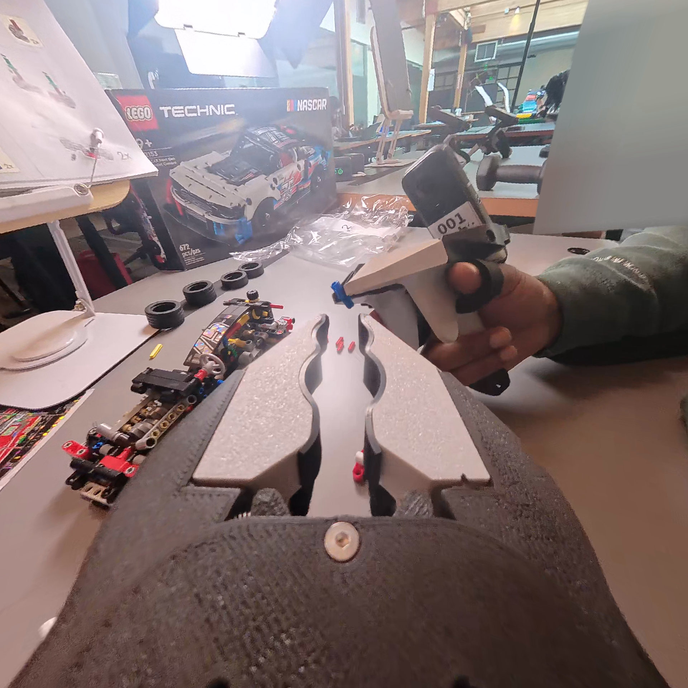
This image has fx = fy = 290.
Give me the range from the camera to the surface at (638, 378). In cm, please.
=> 26.4cm.
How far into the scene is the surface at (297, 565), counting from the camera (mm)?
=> 47mm.
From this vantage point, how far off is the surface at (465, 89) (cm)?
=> 491.7cm.
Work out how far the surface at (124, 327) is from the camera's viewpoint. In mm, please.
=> 388mm.
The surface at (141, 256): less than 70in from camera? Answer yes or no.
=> No.
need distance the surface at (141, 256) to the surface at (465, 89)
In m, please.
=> 5.745m.
